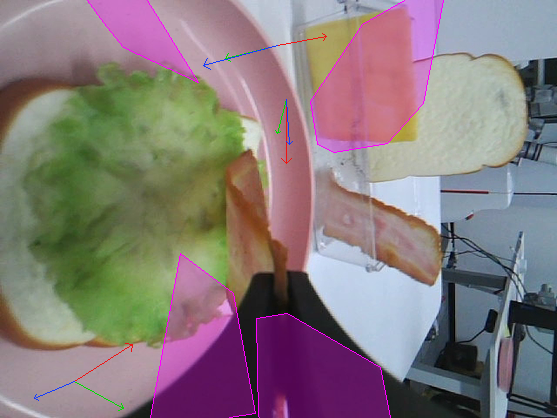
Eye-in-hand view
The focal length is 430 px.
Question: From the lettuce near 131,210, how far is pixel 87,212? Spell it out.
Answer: Two centimetres

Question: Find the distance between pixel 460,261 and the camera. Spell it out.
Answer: Three hundred thirty-seven centimetres

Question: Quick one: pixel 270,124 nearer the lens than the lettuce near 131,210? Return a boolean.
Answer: False

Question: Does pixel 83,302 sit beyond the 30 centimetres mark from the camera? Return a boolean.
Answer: False

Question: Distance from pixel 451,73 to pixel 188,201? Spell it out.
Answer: Twenty-seven centimetres

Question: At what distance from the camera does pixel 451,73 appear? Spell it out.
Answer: Thirty-six centimetres

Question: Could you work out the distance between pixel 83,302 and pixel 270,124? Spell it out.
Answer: Fourteen centimetres

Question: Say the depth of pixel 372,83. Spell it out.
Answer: Twenty-eight centimetres

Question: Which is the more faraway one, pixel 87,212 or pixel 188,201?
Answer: Pixel 188,201

